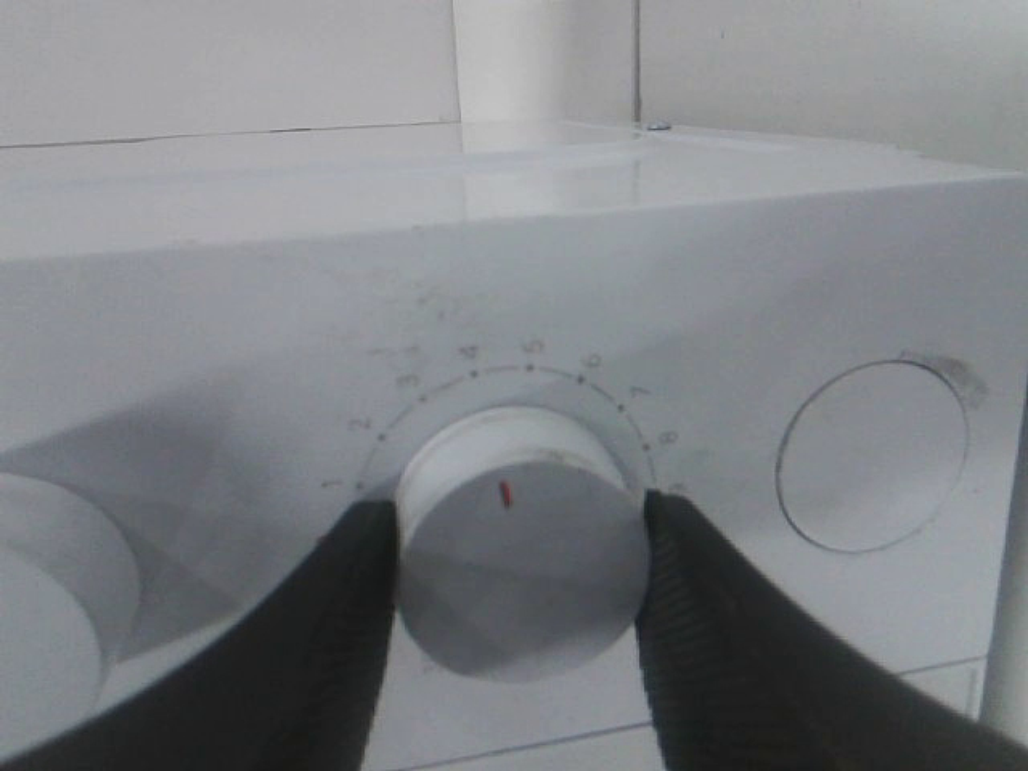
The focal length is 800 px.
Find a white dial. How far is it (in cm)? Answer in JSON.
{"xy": [518, 554], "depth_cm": 11.0}
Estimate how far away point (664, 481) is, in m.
0.131
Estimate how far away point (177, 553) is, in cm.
11.9
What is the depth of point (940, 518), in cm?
14.4
